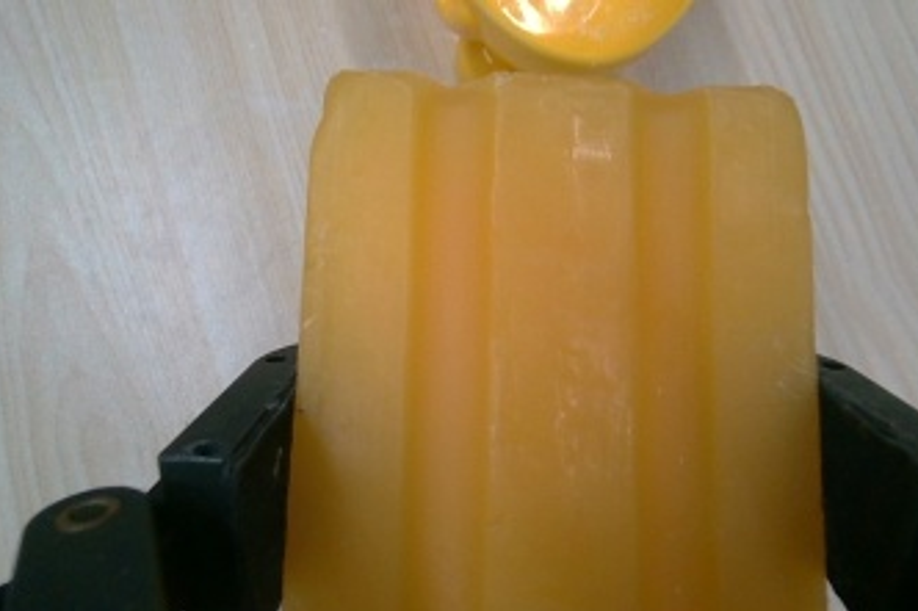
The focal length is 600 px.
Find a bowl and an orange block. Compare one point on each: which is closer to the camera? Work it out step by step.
Bowl: at (562, 29), depth ≈ 13.0 cm
Orange block: at (548, 374), depth ≈ 7.4 cm
Depths: 7.4 < 13.0
Closer to the camera: orange block
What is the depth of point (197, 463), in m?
0.062
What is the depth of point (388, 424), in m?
0.075
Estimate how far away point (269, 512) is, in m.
0.071
